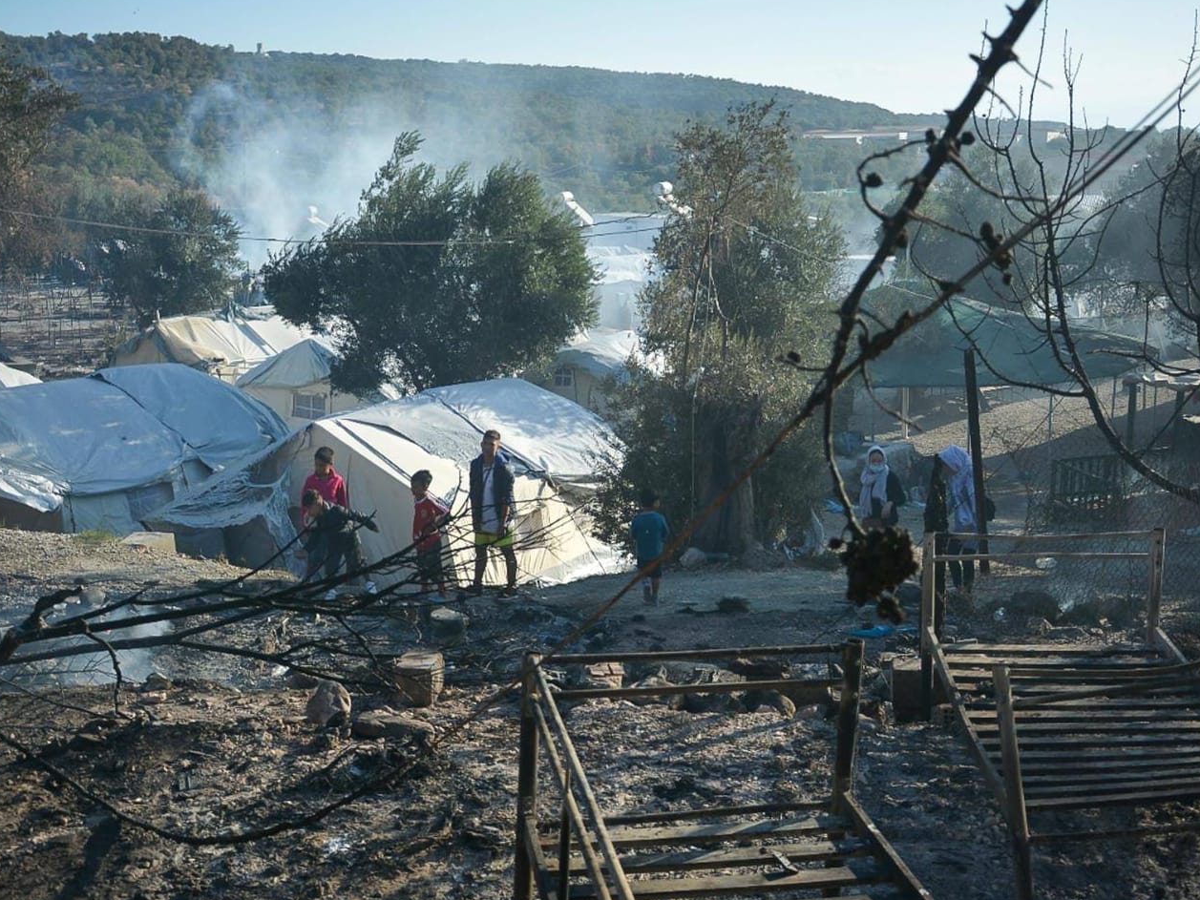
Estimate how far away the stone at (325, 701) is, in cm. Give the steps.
Endpoints: (305, 707), (351, 707)
True span ≈ 24.1 cm
Span in the image = 351 - 305 = 46 px
Focal length ≈ 1190 px
Distance from the camera = focal length × true span / span in the image = 1190 × 24.1 / 46 = 623.5 cm
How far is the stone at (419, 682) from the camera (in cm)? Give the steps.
Endpoints: (419, 650), (419, 707)
True span ≈ 31.1 cm
Span in the image = 707 - 650 = 57 px
Distance from the camera = focal length × true span / span in the image = 1190 × 31.1 / 57 = 649.3 cm
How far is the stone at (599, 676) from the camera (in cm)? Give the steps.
Endpoints: (580, 675), (624, 675)
True span ≈ 25.9 cm
Span in the image = 624 - 580 = 44 px
Distance from the camera = focal length × true span / span in the image = 1190 × 25.9 / 44 = 700.5 cm
